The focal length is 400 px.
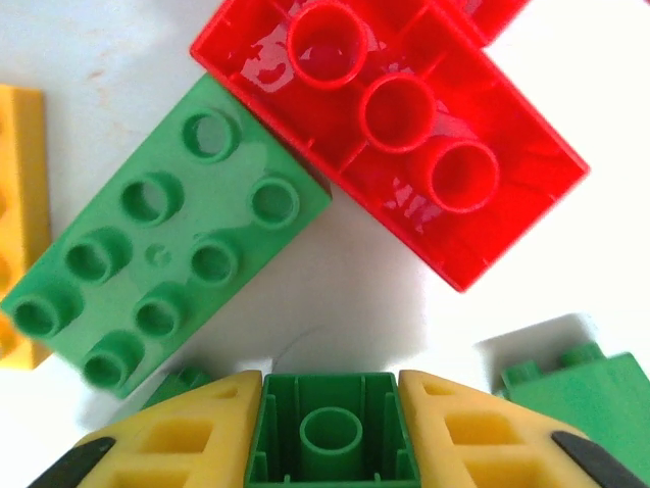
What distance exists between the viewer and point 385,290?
101 mm

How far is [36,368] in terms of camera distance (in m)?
0.095

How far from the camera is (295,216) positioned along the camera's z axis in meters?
0.072

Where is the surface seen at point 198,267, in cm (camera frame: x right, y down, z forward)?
(-2.4, 0.5, 7.6)

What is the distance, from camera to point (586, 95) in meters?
0.089

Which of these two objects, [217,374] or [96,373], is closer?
[96,373]

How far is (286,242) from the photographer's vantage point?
7.7 cm

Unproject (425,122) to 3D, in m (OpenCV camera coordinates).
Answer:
(0.017, -0.021, 0.068)

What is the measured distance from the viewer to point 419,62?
0.241 ft

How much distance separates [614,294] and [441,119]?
70 mm

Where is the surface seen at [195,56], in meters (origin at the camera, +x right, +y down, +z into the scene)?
(-0.020, -0.029, 0.063)

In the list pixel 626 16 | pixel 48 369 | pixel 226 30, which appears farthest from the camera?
pixel 48 369

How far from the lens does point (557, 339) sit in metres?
0.106

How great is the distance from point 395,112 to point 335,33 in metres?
0.017

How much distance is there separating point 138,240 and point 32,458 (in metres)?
0.088

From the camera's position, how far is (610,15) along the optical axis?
8.4cm

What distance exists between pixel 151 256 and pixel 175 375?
0.122 feet

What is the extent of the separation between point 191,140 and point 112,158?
0.105ft

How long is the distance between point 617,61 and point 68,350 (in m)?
0.133

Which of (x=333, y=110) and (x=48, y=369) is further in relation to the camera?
(x=48, y=369)

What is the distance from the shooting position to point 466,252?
0.253 ft

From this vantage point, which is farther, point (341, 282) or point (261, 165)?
point (341, 282)

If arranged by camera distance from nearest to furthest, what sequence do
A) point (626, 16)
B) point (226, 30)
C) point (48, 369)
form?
point (226, 30) → point (626, 16) → point (48, 369)
